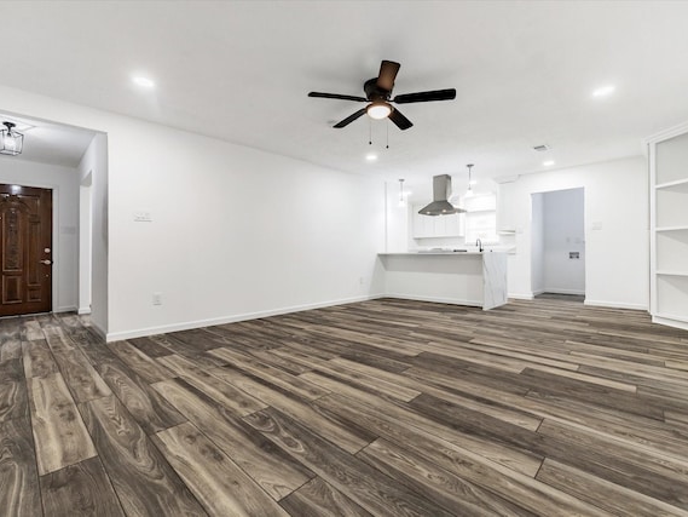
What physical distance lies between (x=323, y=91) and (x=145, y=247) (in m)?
2.63

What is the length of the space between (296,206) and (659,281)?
5158 mm

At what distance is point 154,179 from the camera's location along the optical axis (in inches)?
148

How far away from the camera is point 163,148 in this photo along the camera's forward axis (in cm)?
383

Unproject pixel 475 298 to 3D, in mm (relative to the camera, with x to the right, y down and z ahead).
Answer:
(2266, 687, 5555)

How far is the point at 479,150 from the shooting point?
196 inches

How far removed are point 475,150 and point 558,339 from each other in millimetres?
2965

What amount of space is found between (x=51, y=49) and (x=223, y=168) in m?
2.05

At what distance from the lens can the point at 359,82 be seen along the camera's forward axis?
2.94 metres

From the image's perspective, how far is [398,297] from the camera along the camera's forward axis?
265 inches

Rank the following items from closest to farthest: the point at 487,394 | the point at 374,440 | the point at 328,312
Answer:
the point at 374,440 < the point at 487,394 < the point at 328,312

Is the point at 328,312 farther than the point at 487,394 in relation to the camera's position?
Yes

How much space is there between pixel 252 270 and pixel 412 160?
3201mm

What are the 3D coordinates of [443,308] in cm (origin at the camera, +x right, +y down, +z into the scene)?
(166, 83, 542)

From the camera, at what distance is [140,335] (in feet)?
11.8

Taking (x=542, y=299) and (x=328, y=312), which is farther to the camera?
(x=542, y=299)

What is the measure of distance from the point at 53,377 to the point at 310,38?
3171mm

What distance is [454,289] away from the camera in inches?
230

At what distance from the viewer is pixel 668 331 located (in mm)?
3817

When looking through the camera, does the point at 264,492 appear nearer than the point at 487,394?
Yes

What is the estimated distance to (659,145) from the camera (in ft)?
14.2

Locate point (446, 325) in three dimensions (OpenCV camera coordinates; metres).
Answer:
(1.30, 0.84, 4.09)

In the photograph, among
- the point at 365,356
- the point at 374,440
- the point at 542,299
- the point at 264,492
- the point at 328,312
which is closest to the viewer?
the point at 264,492
